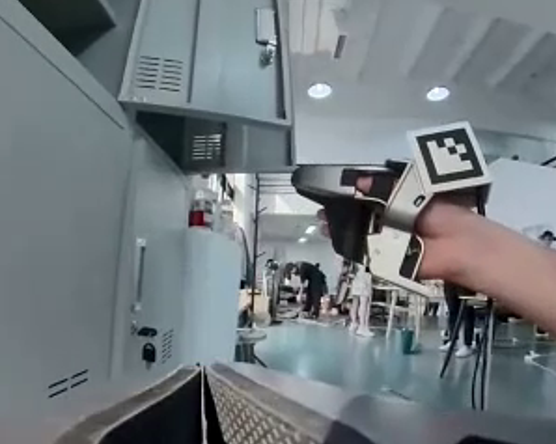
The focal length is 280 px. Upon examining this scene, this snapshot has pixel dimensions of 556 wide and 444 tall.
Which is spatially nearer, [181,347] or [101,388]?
[101,388]

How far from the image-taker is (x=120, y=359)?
1.064 feet

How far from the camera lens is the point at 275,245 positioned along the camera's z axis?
14.938 ft

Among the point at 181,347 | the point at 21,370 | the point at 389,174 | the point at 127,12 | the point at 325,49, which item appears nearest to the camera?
the point at 21,370

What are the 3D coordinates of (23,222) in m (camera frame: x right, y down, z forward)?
(-0.211, -0.001, 0.174)

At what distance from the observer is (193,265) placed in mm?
646

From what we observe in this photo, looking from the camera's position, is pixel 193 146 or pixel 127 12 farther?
pixel 193 146

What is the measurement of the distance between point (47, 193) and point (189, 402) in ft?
0.771

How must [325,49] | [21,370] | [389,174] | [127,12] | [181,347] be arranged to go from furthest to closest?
[325,49], [181,347], [127,12], [389,174], [21,370]

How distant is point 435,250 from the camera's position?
26.1 cm

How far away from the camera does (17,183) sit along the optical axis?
0.167 meters

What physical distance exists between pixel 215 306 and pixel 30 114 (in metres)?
0.669

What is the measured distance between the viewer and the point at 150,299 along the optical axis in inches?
16.33

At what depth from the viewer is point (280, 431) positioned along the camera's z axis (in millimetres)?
68

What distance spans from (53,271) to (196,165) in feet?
1.491

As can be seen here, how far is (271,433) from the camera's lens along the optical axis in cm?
7.0

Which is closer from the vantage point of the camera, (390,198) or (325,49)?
(390,198)

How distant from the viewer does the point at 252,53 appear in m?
0.447

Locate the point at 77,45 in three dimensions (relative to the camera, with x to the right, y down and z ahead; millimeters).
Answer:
(-330, -324, 366)

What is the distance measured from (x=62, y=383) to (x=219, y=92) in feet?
1.449

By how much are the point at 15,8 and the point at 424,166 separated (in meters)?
0.387

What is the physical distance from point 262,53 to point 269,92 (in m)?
0.082

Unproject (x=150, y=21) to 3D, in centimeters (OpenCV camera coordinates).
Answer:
(-19.2, -34.4, 38.3)
